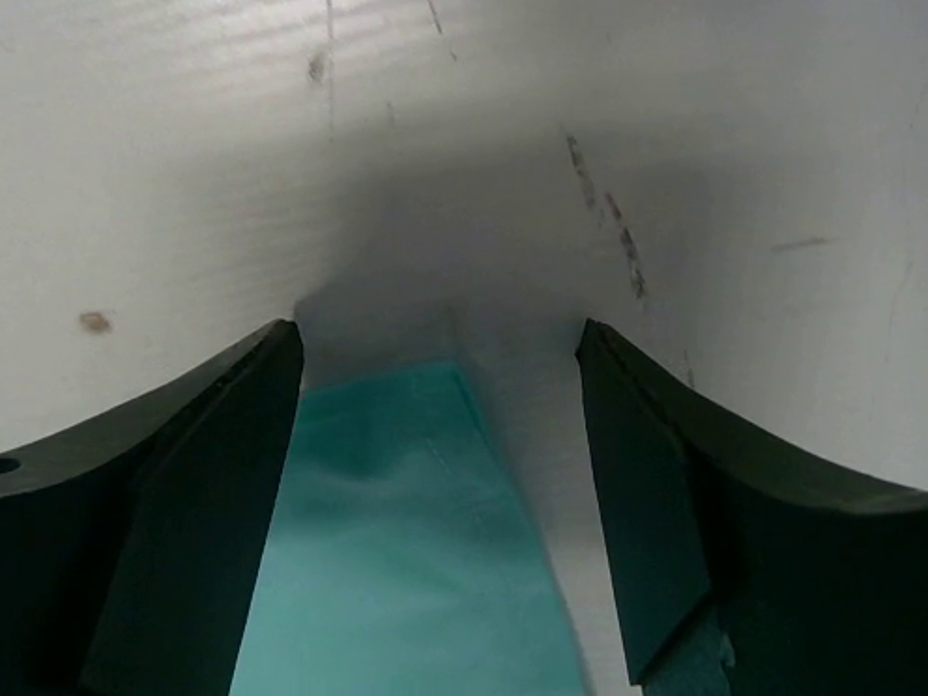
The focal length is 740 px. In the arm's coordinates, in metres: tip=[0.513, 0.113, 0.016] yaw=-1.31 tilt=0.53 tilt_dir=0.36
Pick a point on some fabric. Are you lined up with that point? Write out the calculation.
Fabric: pixel (405, 580)
Where the gripper would land: (440, 337)
Offset right in the picture ≈ -0.009 m
Offset up in the picture ≈ -0.066 m
Picture right, in the arm's axes = (cos(yaw), sin(yaw)) = (cos(-1.31), sin(-1.31)) = (0.258, -0.966)
Picture up, in the arm's axes = (-sin(yaw), cos(yaw)) = (0.966, 0.258)
Move = offset right × picture right + offset up × picture up = -0.009 × (0.258, -0.966) + (-0.066) × (0.966, 0.258) = (-0.066, -0.008) m
New position = tip + move = (0.513, 0.113) + (-0.066, -0.008) = (0.447, 0.105) m
Length of the move = √((-0.066)² + (-0.008)²) = 0.066 m
Lined up (within 0.02 m)? 0.066 ≥ 0.02, so no
